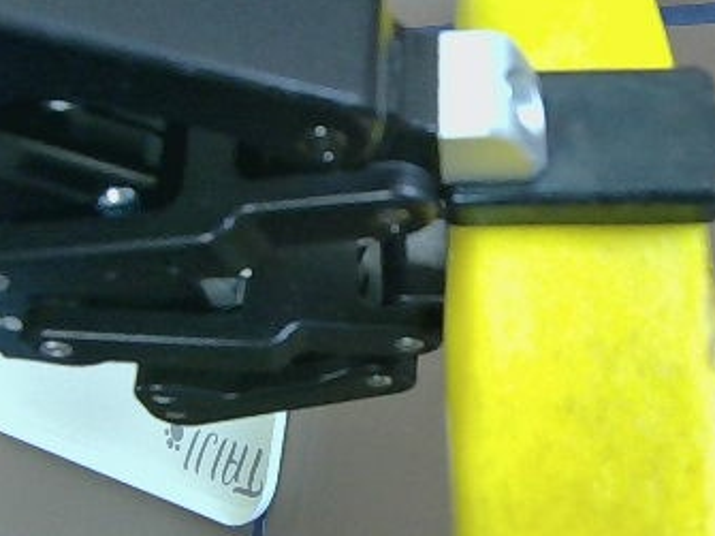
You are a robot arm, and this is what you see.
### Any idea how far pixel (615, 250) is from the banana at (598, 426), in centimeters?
2.5

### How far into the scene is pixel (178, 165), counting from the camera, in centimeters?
14.3

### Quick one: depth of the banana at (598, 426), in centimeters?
13.7

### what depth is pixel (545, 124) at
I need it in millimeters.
136

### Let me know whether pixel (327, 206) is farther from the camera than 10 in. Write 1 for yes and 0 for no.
0

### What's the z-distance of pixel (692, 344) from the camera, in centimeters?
13.8

